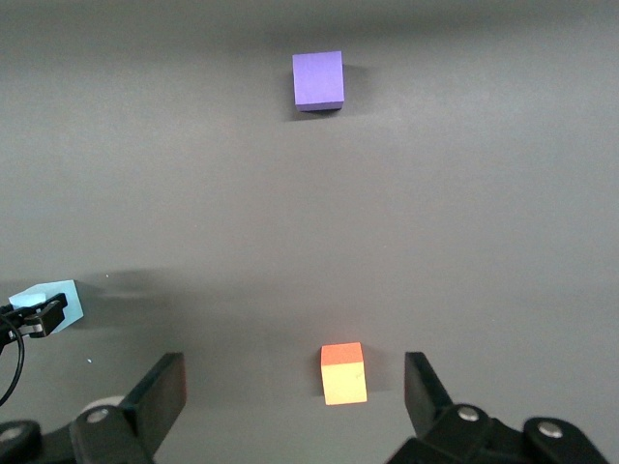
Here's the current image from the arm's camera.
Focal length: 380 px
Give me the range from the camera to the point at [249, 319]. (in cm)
58.4
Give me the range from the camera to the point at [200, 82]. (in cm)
52.4
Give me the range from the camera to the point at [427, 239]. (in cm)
55.0
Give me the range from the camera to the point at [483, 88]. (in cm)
51.0
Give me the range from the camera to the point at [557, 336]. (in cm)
56.8
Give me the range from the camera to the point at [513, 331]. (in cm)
56.9
